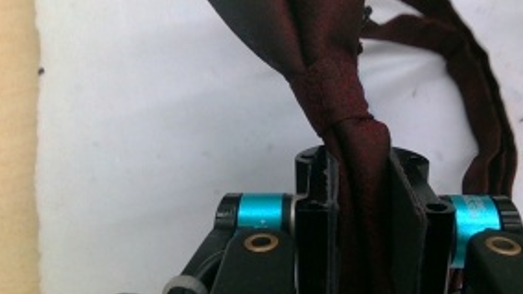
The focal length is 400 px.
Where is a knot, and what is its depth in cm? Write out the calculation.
Location: (326, 87)
Edge pixels: (318, 60), (339, 121)
Span in the image = √((339 - 318)² + (121 - 60)²) = 65 px
Real span ≈ 1.4 cm
Distance = focal length × real span / span in the image = 400 × 1.4 / 65 = 8.6 cm
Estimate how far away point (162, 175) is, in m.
0.155
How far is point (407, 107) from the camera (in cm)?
16.7
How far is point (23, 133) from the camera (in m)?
0.162
